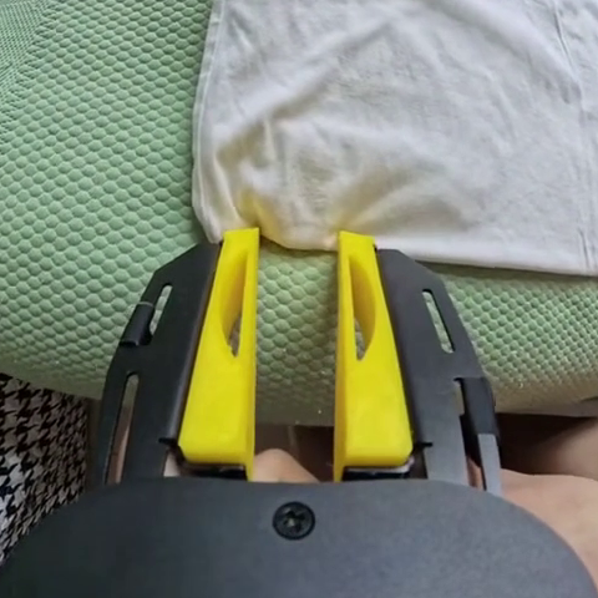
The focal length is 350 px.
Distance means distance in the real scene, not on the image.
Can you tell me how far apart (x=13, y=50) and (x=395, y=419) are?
0.256m

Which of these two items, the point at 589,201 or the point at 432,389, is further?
the point at 589,201

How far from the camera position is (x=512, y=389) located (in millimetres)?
193

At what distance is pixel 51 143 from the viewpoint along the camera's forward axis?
0.136 m

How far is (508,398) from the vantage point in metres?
0.197

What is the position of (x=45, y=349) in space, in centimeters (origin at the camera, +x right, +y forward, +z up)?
(-12.9, 15.1, -2.9)

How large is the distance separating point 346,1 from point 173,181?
0.457ft

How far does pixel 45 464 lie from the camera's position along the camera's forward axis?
1.175 feet

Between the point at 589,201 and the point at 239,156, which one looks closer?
the point at 239,156

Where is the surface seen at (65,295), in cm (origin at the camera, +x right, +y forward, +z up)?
(-11.0, 14.4, -0.1)

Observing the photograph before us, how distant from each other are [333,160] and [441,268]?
7.6 centimetres

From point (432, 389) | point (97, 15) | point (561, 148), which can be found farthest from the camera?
point (561, 148)

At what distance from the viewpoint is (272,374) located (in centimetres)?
16.0

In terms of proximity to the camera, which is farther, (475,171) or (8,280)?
(475,171)

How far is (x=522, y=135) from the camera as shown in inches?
6.61

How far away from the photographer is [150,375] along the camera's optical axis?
77 millimetres

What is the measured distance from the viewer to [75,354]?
0.154 meters

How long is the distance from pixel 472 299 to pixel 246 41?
178 millimetres

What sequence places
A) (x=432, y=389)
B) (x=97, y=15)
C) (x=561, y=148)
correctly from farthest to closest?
(x=561, y=148), (x=97, y=15), (x=432, y=389)

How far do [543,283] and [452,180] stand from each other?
0.086 m

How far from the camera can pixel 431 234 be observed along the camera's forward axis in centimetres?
16.3

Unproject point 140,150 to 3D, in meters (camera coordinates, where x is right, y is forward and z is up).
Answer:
(-0.075, 0.145, 0.068)

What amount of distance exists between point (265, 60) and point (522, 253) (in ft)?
0.569
